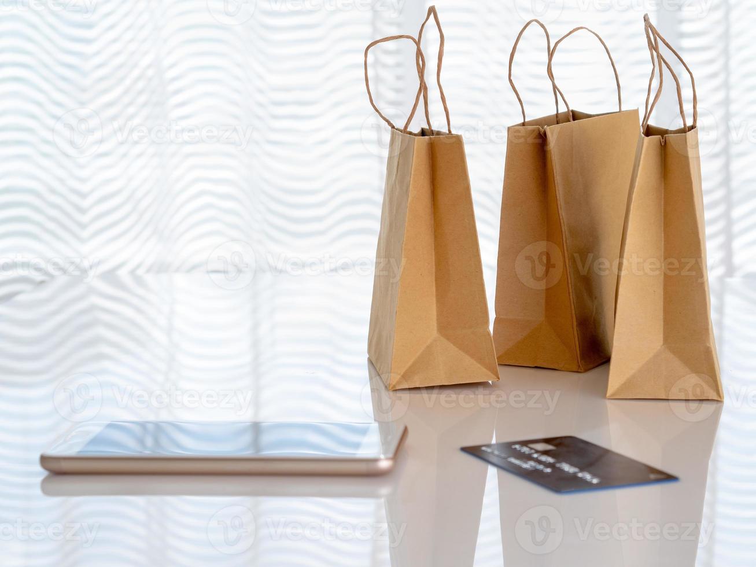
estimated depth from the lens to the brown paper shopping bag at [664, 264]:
57.8 cm
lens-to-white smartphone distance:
47.9 cm
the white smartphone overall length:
14.8 cm
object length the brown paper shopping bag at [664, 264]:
18.0 cm
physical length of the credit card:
8.9 cm
